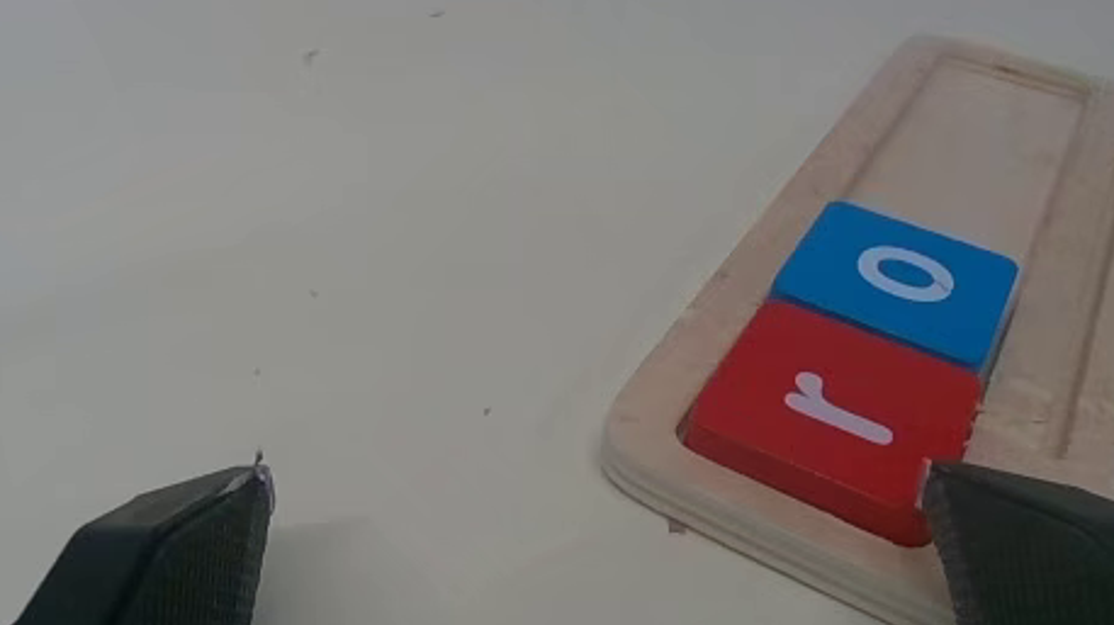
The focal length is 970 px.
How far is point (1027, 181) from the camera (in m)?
0.179
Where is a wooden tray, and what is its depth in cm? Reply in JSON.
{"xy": [1044, 164], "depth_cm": 18.6}
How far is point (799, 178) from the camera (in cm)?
16.9
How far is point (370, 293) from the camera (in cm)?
14.6
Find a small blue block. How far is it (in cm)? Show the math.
Position in the image: (930, 290)
Edges: (800, 244), (1004, 318)
Span in pixels = √((1004 − 800)² + (318 − 244)²) = 217 px
Actual span ≈ 3.1 cm
Distance from the camera = focal length × actual span / span in pixels = 970 × 3.1 / 217 = 13.9 cm
